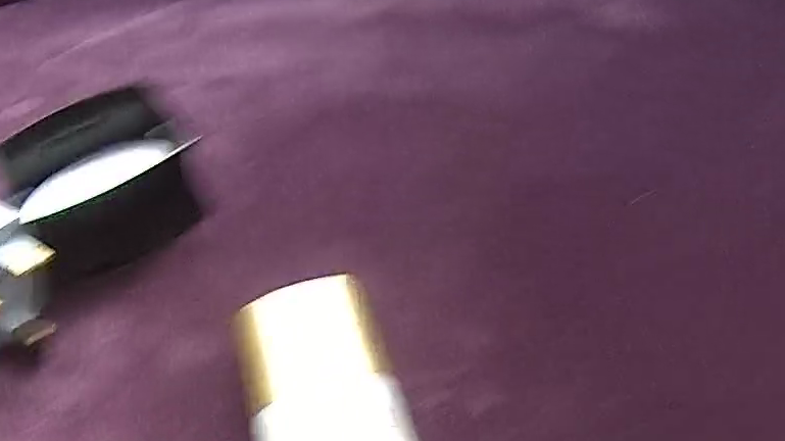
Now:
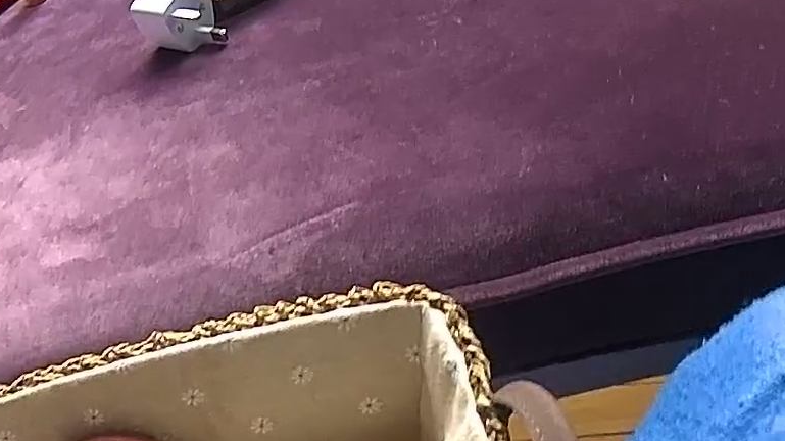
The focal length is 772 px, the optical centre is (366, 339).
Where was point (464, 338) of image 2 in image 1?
out of view
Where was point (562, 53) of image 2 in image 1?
out of view
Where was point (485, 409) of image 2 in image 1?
out of view
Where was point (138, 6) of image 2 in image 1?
out of view
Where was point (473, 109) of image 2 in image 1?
out of view
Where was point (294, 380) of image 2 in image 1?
out of view
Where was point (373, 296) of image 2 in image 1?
out of view
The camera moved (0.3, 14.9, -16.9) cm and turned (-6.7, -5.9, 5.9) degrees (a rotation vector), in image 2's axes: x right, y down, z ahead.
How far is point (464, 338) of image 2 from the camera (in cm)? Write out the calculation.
In image 1: out of view, so can't triangulate
Estimated depth ≈ 26.7 cm
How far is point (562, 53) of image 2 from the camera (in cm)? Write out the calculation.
In image 1: out of view, so can't triangulate
Estimated depth ≈ 33.3 cm
